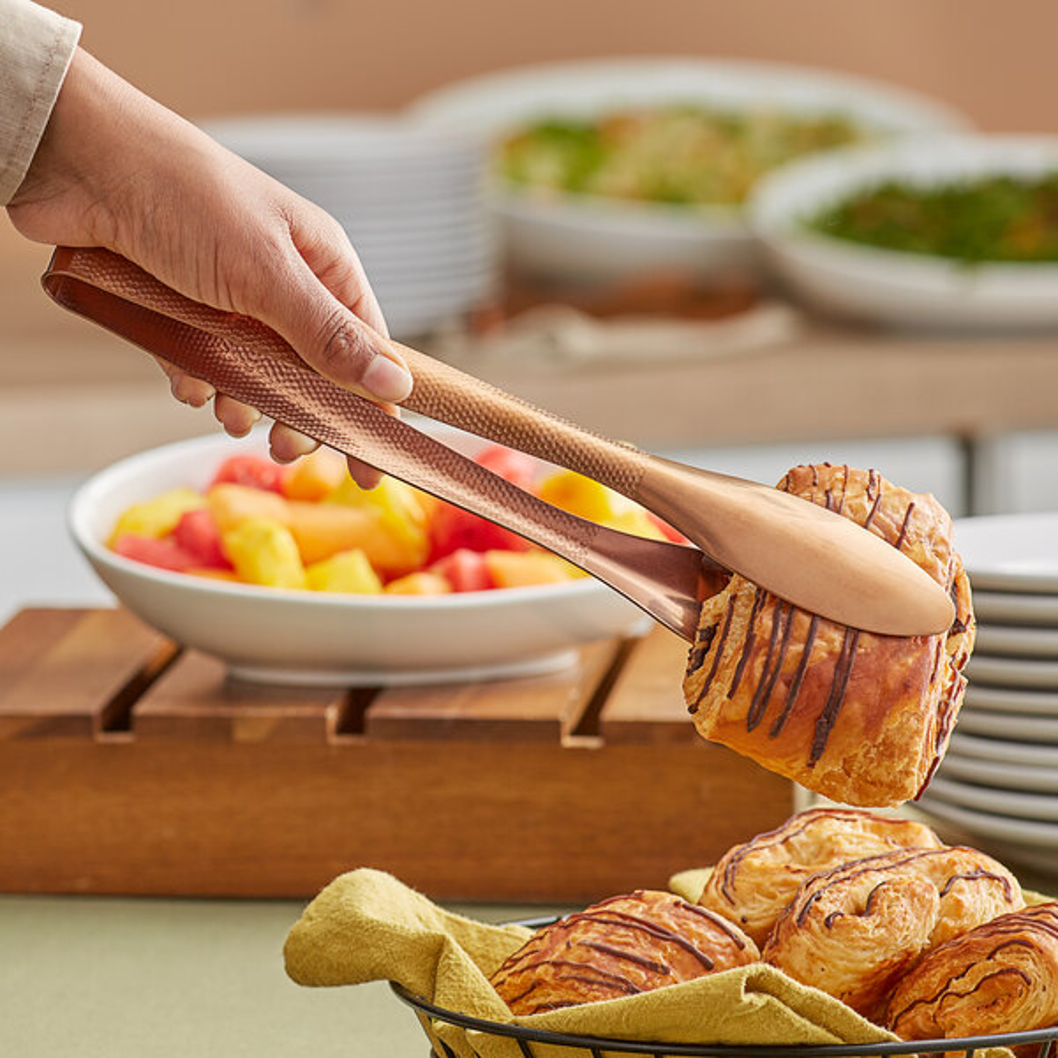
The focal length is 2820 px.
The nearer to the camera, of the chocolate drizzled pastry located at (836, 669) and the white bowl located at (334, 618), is the chocolate drizzled pastry.
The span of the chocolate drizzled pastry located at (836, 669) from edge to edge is 7 centimetres.
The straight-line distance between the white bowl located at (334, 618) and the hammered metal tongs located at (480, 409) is 24 centimetres.
